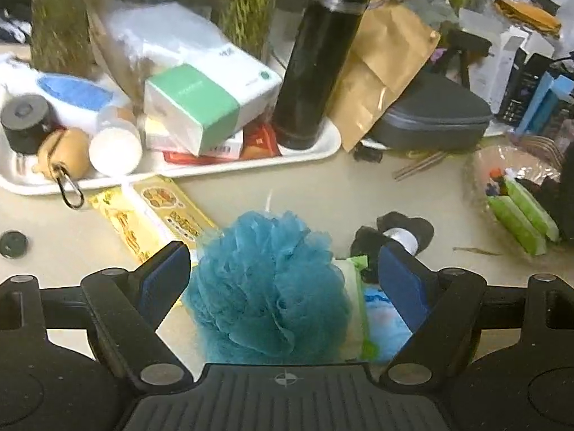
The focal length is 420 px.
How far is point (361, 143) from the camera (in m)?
0.550
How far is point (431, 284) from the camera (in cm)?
10.0
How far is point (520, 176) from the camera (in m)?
0.601
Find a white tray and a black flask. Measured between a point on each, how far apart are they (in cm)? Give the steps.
White tray: pixel (24, 173), depth ~ 37.1 cm
Black flask: pixel (323, 55), depth ~ 45.5 cm
Gap in the image plane ~ 33.6 cm
Depth gap = 45.5 - 37.1 = 8.4 cm
Straight-line distance = sqrt(gap in the image plane**2 + depth gap**2) = sqrt(33.6**2 + 8.4**2) = 34.6 cm
